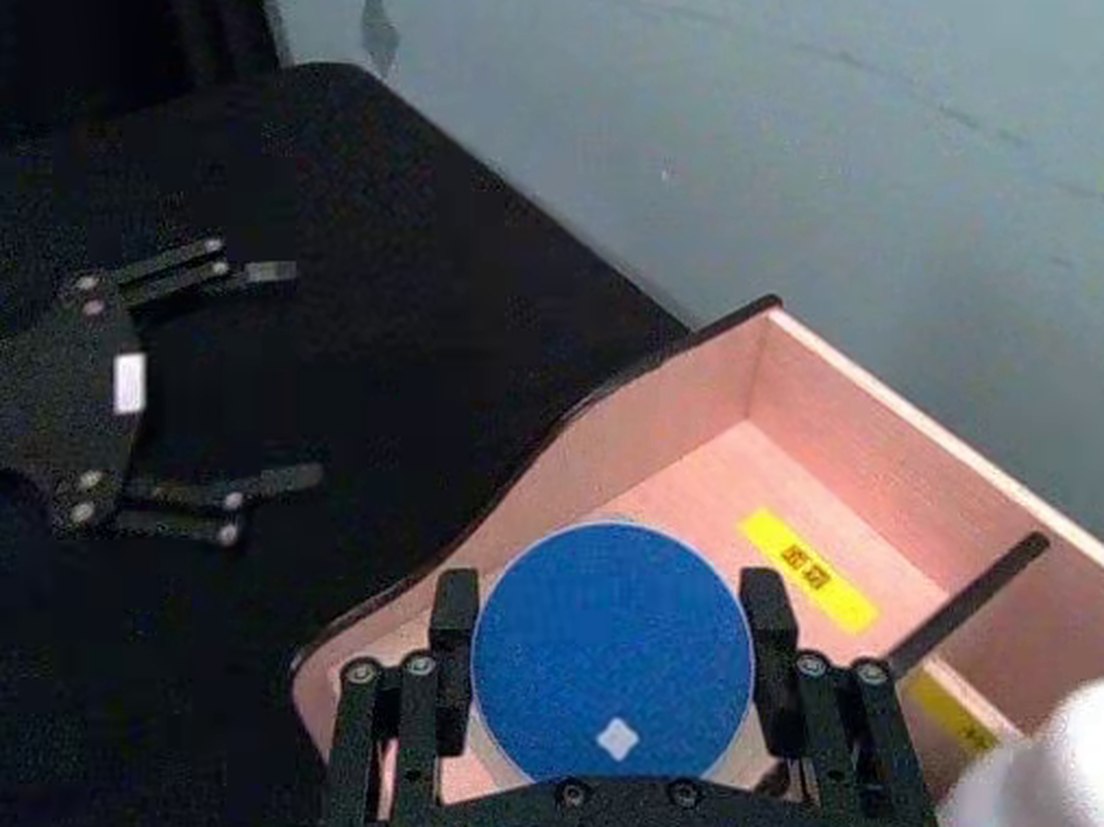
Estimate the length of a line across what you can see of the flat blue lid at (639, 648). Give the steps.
True size ≈ 4.7 cm
Endpoints: (472, 656), (751, 644)
Size in the image = √((751 − 472)² + (656 − 644)²) = 279 px
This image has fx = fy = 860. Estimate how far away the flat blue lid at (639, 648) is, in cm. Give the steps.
Distance = focal length × true size ÷ size in the image = 860 × 4.7 ÷ 279 = 14.5 cm
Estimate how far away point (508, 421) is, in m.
0.438
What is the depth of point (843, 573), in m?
0.275
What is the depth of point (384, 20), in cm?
66.6
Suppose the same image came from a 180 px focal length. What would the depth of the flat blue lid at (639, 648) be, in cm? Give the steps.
Distance = focal length × true size ÷ size in the image = 180 × 4.7 ÷ 279 = 3.0 cm
